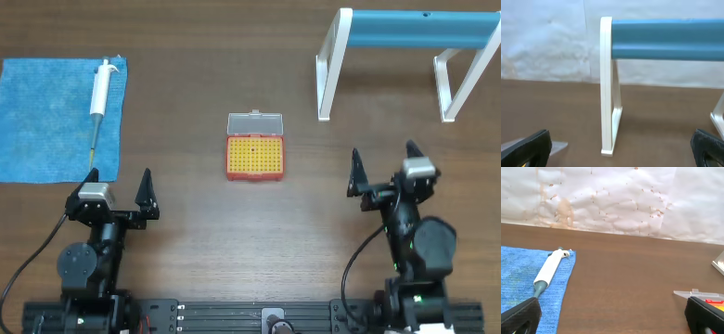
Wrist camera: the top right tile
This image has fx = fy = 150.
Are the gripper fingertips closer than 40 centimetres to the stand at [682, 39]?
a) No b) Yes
b)
